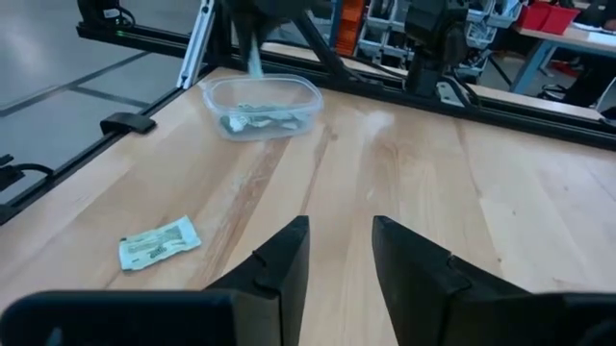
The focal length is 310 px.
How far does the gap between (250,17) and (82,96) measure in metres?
2.091

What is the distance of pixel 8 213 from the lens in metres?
0.252

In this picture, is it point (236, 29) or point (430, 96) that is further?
point (430, 96)

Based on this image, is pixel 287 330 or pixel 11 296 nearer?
pixel 287 330

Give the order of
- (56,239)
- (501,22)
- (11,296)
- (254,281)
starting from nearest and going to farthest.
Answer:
(254,281)
(11,296)
(56,239)
(501,22)

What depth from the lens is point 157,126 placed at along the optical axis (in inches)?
15.14

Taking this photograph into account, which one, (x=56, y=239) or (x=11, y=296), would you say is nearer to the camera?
(x=11, y=296)

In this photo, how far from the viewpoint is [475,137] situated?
47.0cm

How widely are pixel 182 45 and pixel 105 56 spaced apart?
241.8 cm

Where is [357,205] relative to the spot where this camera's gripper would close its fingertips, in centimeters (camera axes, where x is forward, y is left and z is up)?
(21.1, -3.9, -1.3)

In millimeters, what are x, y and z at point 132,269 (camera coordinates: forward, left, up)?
(232, 133, -72)

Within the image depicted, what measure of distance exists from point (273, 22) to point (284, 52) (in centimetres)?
24.9

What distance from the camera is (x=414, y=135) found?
1.475 ft

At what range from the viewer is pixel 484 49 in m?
1.739

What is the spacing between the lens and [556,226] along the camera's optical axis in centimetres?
33.4

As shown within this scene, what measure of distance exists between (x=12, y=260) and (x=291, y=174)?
0.239 m

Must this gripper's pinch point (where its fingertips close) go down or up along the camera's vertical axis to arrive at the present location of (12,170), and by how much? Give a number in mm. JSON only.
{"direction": "up", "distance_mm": 22}

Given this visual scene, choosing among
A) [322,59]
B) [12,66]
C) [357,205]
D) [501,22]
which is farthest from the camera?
[12,66]

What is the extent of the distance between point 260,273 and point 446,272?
3.9 centimetres

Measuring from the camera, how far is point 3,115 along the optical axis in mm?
1650

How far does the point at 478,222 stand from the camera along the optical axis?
1.059 ft

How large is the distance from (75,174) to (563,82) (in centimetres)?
373.2

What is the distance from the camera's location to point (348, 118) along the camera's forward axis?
46.6 cm

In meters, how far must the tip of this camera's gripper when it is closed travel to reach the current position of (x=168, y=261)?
0.187

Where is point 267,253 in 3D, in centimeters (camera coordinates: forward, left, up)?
(7.4, 1.0, -1.9)

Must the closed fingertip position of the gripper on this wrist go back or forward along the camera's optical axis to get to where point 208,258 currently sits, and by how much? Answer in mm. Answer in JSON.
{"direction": "forward", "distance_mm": 140}

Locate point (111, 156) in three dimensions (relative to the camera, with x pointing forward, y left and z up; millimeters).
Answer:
(331, 213, 19)
